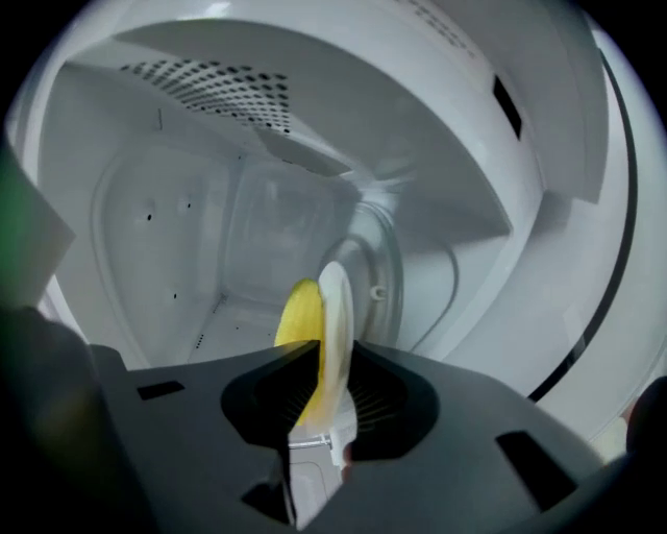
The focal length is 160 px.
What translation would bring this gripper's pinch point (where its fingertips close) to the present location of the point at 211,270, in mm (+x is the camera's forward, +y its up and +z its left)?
(147, 44, 222)

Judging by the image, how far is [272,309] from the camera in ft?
1.07

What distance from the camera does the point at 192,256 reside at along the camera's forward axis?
0.20m

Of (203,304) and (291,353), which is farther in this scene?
(203,304)

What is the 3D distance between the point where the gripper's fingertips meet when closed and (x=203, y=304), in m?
0.27

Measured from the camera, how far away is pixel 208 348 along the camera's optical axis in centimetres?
20.0

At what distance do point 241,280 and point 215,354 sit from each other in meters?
0.15

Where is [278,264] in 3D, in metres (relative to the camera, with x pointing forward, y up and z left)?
(0.298, 0.002, 0.106)

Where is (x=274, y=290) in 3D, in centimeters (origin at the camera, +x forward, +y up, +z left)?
(31.6, -5.2, 12.2)

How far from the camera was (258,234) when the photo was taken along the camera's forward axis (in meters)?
0.27

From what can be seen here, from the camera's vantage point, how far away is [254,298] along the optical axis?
0.32m

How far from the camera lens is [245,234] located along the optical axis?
0.27m

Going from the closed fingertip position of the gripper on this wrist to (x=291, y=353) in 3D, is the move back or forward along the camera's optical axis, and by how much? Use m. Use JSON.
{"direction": "back", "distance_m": 0.026}

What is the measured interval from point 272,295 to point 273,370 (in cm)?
27.9

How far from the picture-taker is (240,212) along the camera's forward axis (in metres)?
0.26

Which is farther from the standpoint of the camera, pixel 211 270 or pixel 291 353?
pixel 211 270

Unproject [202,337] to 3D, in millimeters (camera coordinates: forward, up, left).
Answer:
(208, -121, 219)

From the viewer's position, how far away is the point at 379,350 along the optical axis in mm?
84

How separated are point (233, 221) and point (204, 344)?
0.725ft

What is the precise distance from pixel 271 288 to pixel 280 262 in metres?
0.06

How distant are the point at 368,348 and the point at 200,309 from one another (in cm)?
29.9

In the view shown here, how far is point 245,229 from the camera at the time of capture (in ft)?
0.88

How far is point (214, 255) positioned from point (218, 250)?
11 mm
